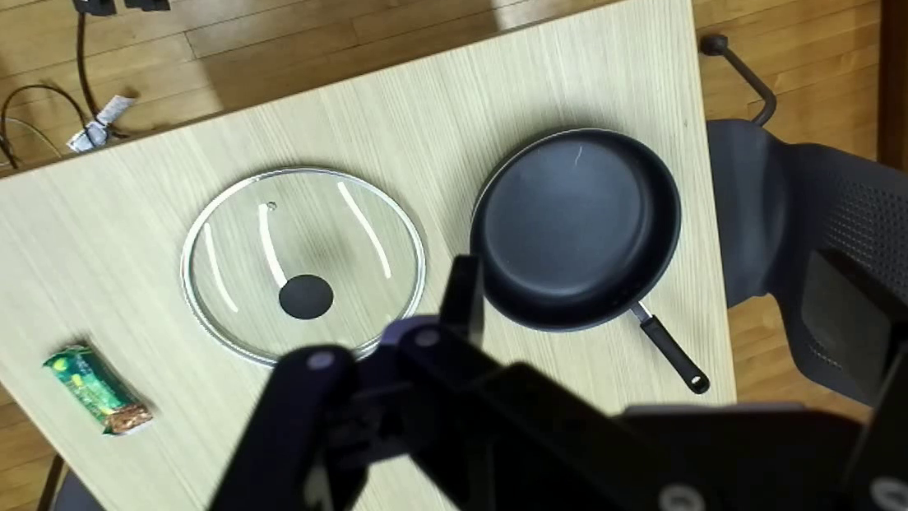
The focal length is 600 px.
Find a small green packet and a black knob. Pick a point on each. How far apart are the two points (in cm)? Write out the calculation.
Small green packet: at (98, 389), depth ≈ 70.8 cm
Black knob: at (306, 297), depth ≈ 67.5 cm
Offset across the image ≈ 28.0 cm
Depth offset = 70.8 − 67.5 = 3.3 cm
Straight-line distance = √(offset across the image² + depth offset²) = √(28.0² + 3.3²) = 28.2 cm
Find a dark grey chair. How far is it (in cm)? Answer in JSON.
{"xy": [831, 197], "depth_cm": 103.6}
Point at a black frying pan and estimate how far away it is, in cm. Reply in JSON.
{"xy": [567, 219], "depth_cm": 80.6}
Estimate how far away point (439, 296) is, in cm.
80.2
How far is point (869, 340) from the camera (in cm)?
13.2
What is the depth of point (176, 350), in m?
0.737
